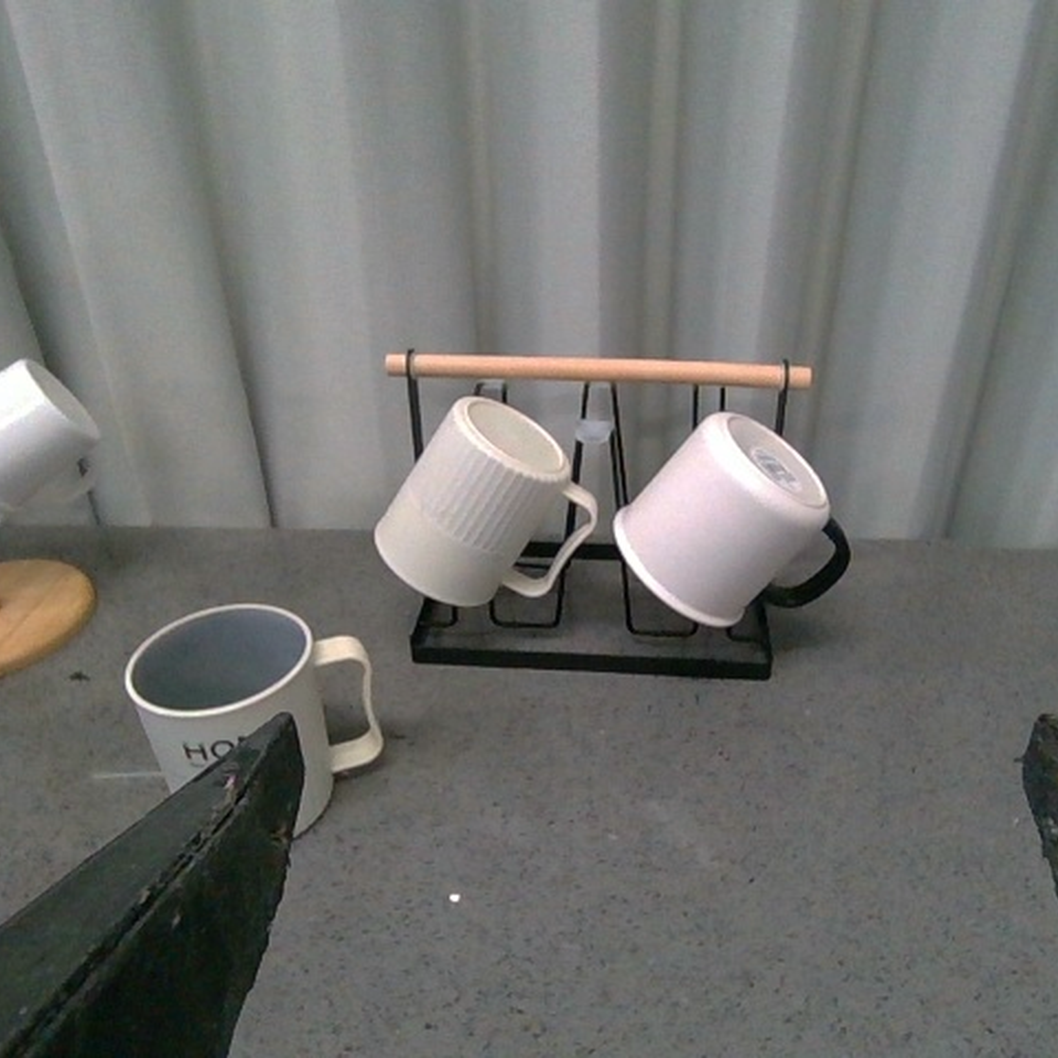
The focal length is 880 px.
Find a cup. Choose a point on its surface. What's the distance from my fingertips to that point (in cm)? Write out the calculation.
Where the fingertips would meet: at (643, 736), depth ≈ 10.0 cm
Cup: at (223, 671), depth ≈ 44.5 cm
Ahead = object depth - fingertip depth = 44.5 - 10.0 = 34.5 cm
Right of the fingertips ≈ -18.6 cm
Down from the fingertips ≈ 4.4 cm
Distance = √(ahead² + right² + down²) = √(34.5² + (-18.6)² + 4.4²) = 39.4 cm
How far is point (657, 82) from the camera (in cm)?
56.6
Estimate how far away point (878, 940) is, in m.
0.387
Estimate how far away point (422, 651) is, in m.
0.554
